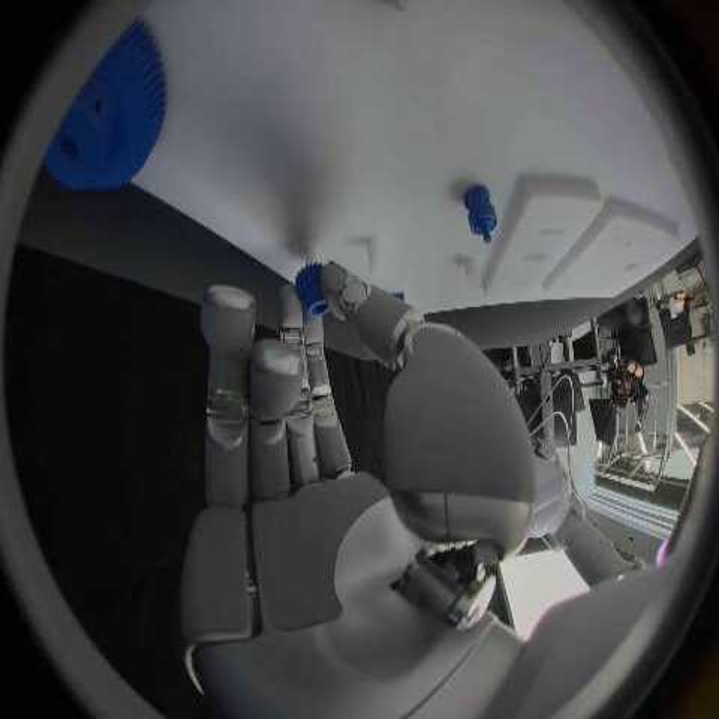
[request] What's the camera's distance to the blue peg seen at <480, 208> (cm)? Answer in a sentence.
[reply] The depth of the blue peg seen at <480, 208> is 7.2 cm.
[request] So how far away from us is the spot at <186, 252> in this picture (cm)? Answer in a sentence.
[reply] The distance between the lens and the spot at <186, 252> is 10.8 cm.
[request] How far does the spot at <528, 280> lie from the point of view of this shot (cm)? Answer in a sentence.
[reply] Along the camera's viewing axis, the spot at <528, 280> is 13.8 cm out.
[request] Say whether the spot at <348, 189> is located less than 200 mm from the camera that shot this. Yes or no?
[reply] yes
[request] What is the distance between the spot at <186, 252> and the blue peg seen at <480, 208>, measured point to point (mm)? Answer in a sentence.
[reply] The spot at <186, 252> and the blue peg seen at <480, 208> are 182 mm apart.
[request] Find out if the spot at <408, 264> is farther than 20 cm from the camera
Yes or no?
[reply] no
